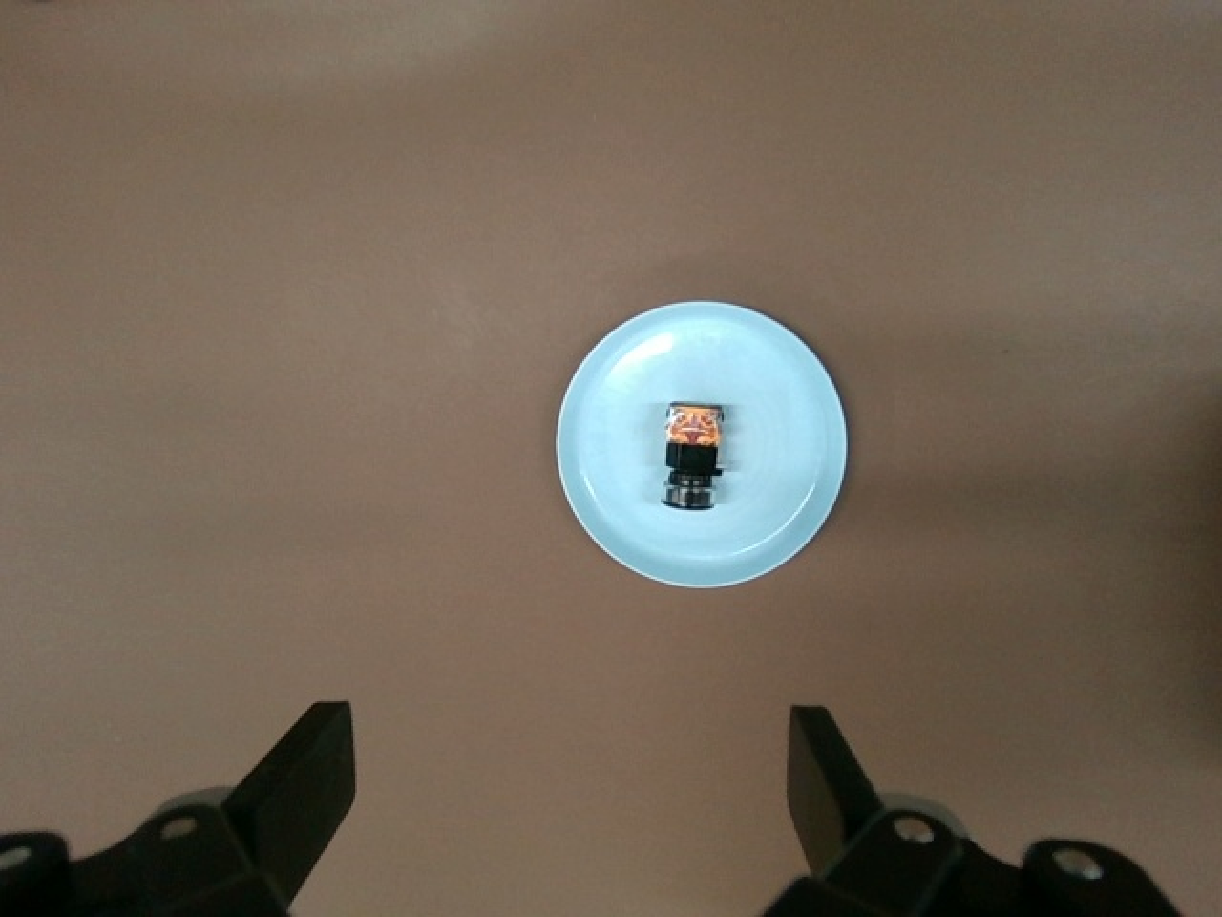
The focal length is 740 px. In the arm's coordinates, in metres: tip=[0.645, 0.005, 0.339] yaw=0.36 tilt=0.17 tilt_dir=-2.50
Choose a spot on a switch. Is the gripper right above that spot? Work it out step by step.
Switch: pixel (690, 457)
Where the gripper would land: (683, 496)
Offset right in the picture ≈ 0.004 m
Offset up in the picture ≈ 0.025 m
Picture right, in the arm's axes = (cos(yaw), sin(yaw)) = (cos(0.36), sin(0.36)) = (0.936, 0.352)
Picture up, in the arm's axes = (-sin(yaw), cos(yaw)) = (-0.352, 0.936)
Move = offset right × picture right + offset up × picture up = 0.004 × (0.936, 0.352) + 0.025 × (-0.352, 0.936) = (-0.005, 0.025) m
New position = tip + move = (0.645, 0.005) + (-0.005, 0.025) = (0.640, 0.030) m
Distance to move = √((-0.005)² + 0.025²) = 0.025 m
Lined up (within 0.02 m)? 0.025 ≥ 0.02, so no
